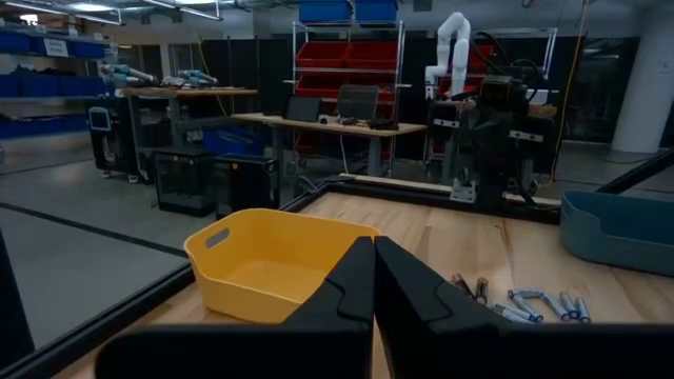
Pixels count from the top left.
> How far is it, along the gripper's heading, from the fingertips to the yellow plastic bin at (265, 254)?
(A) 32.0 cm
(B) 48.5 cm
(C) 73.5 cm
(A) 32.0 cm
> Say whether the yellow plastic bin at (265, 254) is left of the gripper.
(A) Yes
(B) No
(A) Yes
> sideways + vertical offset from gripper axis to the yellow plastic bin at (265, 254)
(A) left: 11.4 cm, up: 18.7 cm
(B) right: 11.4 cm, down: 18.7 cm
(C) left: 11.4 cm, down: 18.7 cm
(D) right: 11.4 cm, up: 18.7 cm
(C) left: 11.4 cm, down: 18.7 cm
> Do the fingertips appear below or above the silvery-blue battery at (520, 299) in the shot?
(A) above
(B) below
(A) above
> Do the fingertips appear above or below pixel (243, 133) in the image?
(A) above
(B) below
(B) below
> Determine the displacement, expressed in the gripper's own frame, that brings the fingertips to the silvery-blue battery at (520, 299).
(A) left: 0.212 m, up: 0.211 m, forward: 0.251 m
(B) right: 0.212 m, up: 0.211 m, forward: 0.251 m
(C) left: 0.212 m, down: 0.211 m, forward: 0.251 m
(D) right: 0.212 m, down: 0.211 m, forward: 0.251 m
(D) right: 0.212 m, down: 0.211 m, forward: 0.251 m
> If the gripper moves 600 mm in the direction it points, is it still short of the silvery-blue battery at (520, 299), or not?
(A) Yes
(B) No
(B) No
